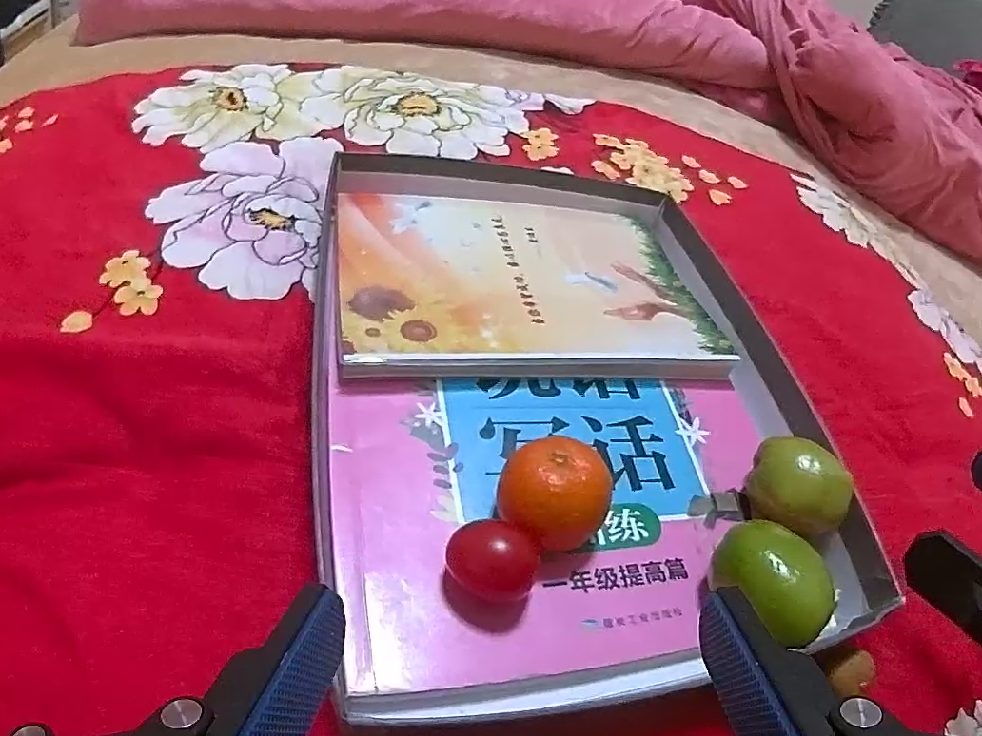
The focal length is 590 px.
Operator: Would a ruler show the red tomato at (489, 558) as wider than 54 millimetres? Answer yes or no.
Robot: No.
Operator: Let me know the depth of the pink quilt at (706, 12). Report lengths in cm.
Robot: About 63 centimetres.
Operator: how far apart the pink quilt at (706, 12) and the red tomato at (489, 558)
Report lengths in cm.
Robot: About 81 centimetres.
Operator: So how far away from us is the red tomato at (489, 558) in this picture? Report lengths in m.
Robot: About 0.18 metres.
